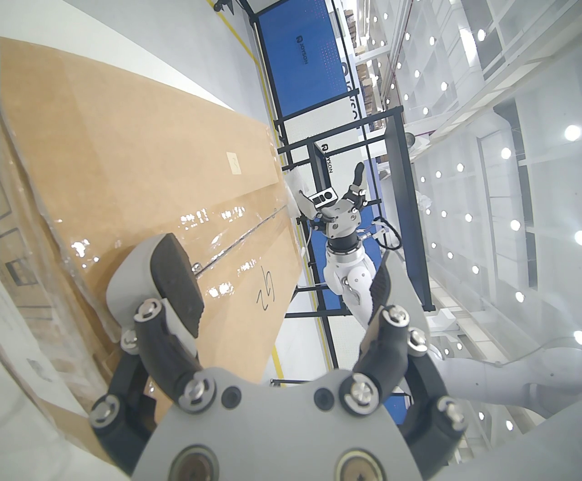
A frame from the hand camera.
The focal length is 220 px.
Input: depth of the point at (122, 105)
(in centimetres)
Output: 12.9 centimetres
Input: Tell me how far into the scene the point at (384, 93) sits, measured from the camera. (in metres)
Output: 5.992 metres
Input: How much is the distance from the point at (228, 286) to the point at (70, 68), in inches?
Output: 7.0 inches
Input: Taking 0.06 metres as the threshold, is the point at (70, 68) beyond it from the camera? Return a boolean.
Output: true
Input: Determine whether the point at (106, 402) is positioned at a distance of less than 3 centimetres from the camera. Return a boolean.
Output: false
